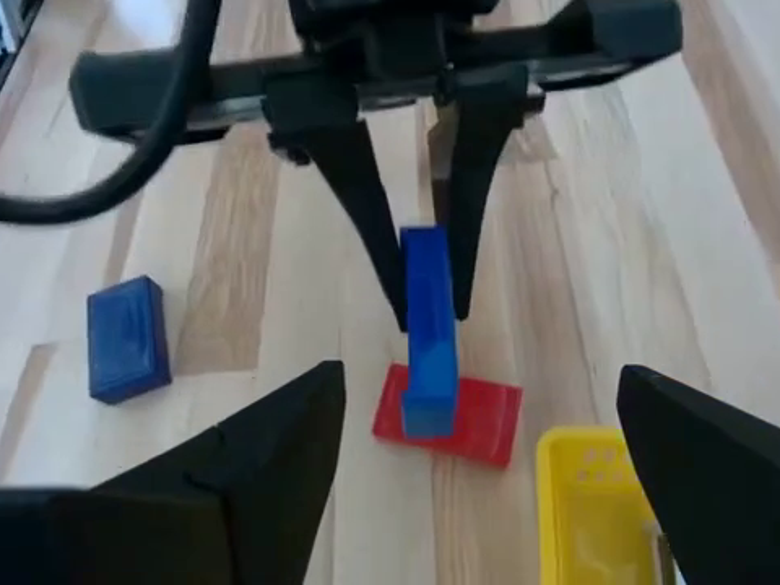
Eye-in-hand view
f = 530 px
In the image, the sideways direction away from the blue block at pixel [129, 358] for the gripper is right.
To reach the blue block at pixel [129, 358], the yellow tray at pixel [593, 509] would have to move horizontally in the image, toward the left.
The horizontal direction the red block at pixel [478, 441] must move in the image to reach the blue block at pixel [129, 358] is left.
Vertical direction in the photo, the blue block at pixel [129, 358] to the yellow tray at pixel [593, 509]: down.
